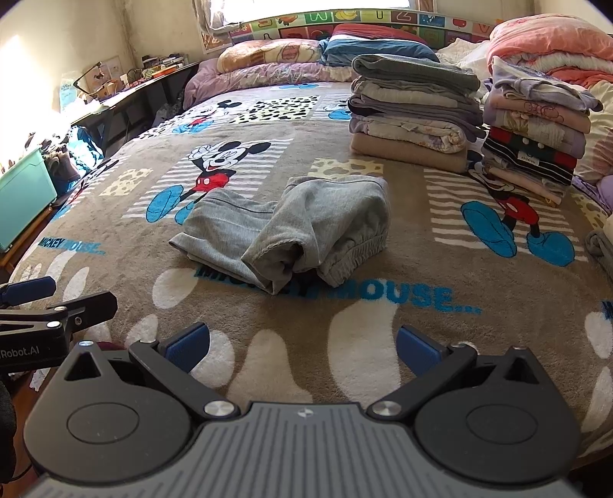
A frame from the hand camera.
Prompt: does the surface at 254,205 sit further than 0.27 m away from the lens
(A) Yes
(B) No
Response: (A)

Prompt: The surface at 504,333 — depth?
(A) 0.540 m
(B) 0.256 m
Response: (B)

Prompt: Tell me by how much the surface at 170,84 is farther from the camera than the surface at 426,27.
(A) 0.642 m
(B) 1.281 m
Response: (A)

